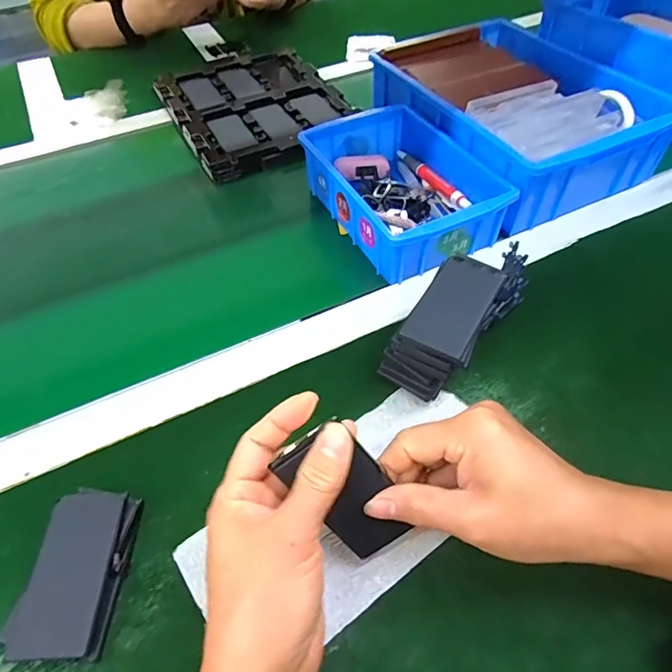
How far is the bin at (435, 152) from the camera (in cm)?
47.4
